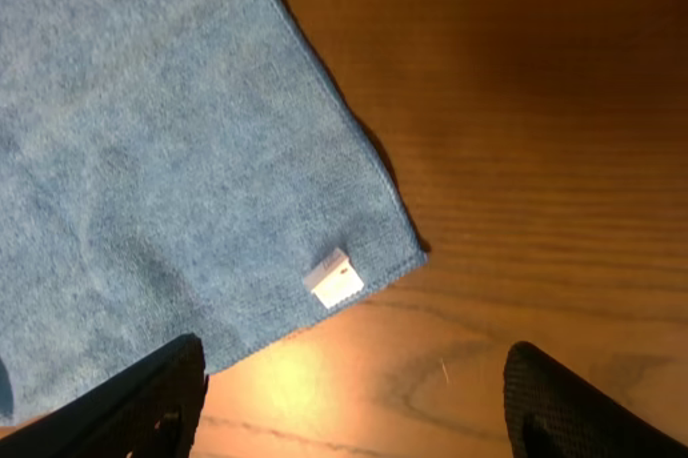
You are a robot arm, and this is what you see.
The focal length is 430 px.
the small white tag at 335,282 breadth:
1 inch
